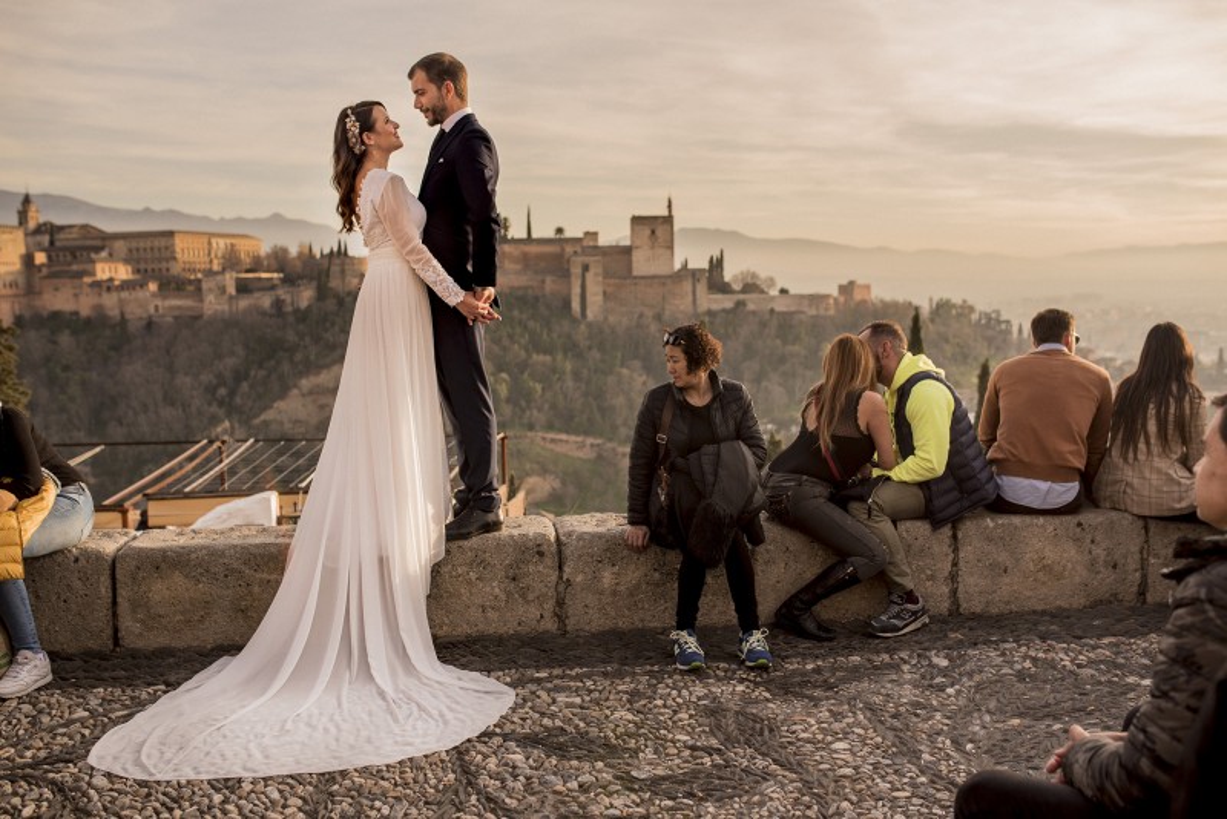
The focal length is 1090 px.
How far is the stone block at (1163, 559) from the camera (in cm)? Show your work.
Edges: (1161, 519), (1161, 603)
Actual span ~ 32.4 cm
Apparent span = 603 - 519 = 84 px
Depth = focal length * actual span / apparent span = 1090 * 32.4 / 84 = 420.4 cm
